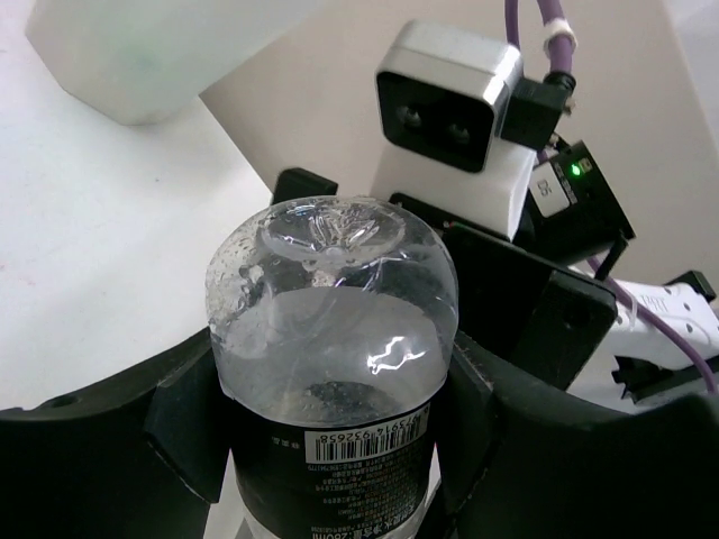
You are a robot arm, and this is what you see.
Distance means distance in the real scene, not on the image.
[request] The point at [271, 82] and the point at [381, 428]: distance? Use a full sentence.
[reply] The real-world distance between the point at [271, 82] and the point at [381, 428] is approximately 63.7cm.
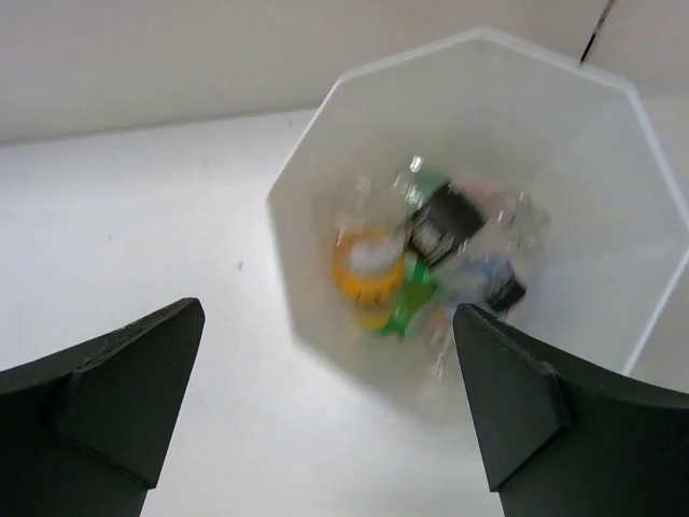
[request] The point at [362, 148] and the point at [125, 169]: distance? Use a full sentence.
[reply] The real-world distance between the point at [362, 148] and the point at [125, 169] is approximately 46.5cm.
